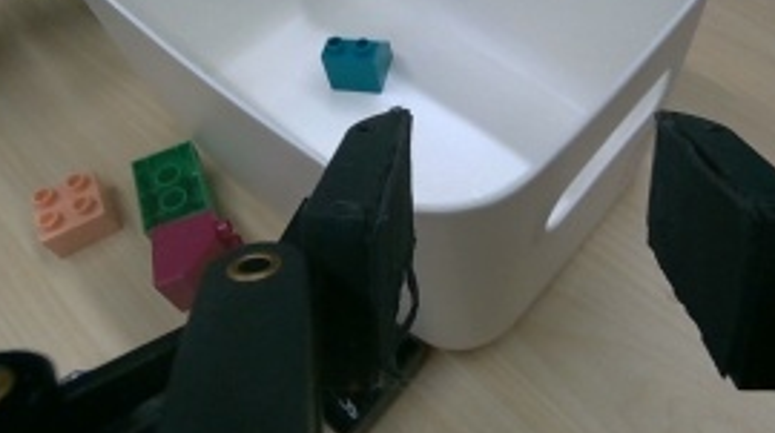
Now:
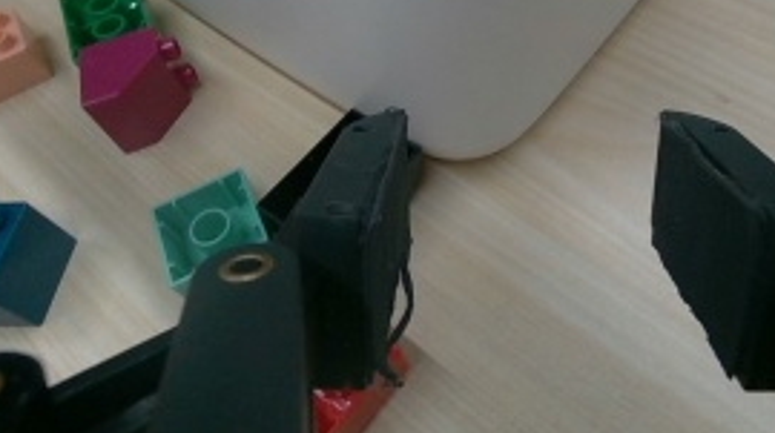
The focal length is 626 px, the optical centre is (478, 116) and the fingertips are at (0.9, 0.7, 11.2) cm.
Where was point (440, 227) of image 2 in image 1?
[436, 405]
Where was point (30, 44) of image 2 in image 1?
[106, 205]
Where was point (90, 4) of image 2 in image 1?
[157, 174]
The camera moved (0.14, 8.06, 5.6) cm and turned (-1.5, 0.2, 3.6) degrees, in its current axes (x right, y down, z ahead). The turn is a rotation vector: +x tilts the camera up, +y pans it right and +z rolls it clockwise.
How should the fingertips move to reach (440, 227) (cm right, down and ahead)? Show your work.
In image 1: (436, 405)
Lens distortion: small
Corrected for the turn = (436, 405) rotated by (1.5, -0.2, -3.6) degrees = (452, 388)
Parallax in y = 388 - 227 = 161 px
Pixels from centre = 388 - 116 = 272 px
Depth = (focal length * move down - pixels from centre * move ahead) / parallax = (626 * 8.06 - 272 * 5.6) / 161 = (5045.56 - 1523.2) / 161 = 3522.36 / 161 = 21.9 cm
Right of the camera = (x - centre x) * depth / focal length = (440 - 478) * 21.9 / 626 = -1.3 cm
Down from the camera = (y - centre y) * depth / focal length = (227 - 116) * 21.9 / 626 = 3.9 cm
From the fingertips = (right, down, depth) - fingertips = (-1.3, 3.9, 21.9) - (0.9, 0.7, 11.2) = (-2.2, 3.2, 10.7) cm
If I closed now, would that point be between the fingertips? no
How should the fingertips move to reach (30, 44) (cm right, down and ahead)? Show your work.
In image 1: (106, 205)
Lens distortion: small
Corrected for the turn = (106, 205) rotated by (1.5, -0.2, -3.6) degrees = (110, 212)
Parallax in y = 212 - 44 = 168 px
Pixels from centre = 212 - 116 = 96 px
Depth = (focal length * move down - pixels from centre * move ahead) / parallax = (626 * 8.06 - 96 * 5.6) / 168 = (5045.56 - 537.6) / 168 = 4507.96 / 168 = 26.8 cm
Right of the camera: about -19.4 cm
Down from the camera: about -3.1 cm
From the fingertips = (right, down, depth) - fingertips = (-19.4, -3.1, 26.8) - (0.9, 0.7, 11.2) = (-20.3, -3.8, 15.6) cm
If I closed now, would that point be between the fingertips? no
